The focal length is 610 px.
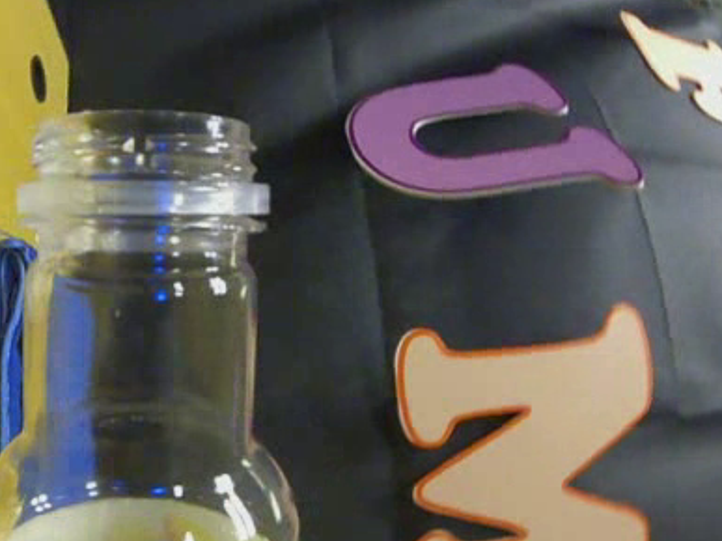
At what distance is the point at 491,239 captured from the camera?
26.37 inches

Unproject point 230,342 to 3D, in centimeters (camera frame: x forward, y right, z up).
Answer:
(8.7, -1.9, -1.2)

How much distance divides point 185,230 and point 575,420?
0.63m

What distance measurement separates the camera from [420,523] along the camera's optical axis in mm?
550

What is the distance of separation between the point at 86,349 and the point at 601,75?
0.97 m

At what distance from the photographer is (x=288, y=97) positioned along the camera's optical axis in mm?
705

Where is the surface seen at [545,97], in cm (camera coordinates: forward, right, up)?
(78.1, 27.4, 26.8)

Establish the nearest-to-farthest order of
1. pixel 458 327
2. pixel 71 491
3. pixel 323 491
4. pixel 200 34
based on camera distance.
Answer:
pixel 71 491 < pixel 323 491 < pixel 458 327 < pixel 200 34

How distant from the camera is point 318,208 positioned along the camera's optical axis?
2.138ft

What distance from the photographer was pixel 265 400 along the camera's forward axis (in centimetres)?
56.3

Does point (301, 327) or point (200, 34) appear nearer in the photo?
point (301, 327)

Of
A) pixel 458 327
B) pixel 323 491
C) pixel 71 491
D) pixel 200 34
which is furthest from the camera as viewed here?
pixel 200 34

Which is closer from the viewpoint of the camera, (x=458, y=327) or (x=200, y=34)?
(x=458, y=327)

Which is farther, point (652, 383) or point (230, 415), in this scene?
point (652, 383)

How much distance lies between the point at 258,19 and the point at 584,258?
52.9 cm

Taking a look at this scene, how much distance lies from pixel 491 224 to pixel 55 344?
0.64 m

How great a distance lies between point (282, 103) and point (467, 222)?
0.27 meters

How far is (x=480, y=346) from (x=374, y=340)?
11.7 centimetres

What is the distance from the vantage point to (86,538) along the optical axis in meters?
0.07

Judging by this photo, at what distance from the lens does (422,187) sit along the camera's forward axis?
657 millimetres

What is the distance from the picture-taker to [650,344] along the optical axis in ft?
2.23

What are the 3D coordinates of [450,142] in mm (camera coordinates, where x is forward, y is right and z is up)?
(704, 115, 171)

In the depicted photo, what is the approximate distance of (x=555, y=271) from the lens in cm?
67.5
